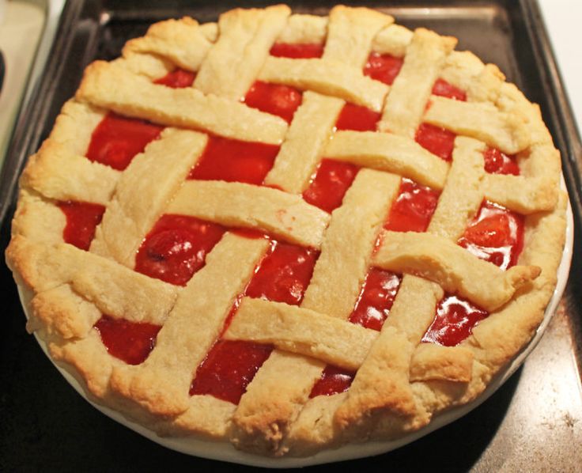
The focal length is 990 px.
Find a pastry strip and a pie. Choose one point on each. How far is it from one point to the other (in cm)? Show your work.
Pastry strip: at (415, 300), depth ≈ 42.0 cm
Pie: at (291, 230), depth ≈ 43.9 cm
Gap across the image ≈ 6.0 cm
Depth gap = 43.9 - 42.0 = 1.9 cm
Distance = sqrt(gap across the image^2 + depth gap^2) = sqrt(6.0^2 + 1.9^2) = 6.3 cm
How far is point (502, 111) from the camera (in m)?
0.491
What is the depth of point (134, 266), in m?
0.442
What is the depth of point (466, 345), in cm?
41.8
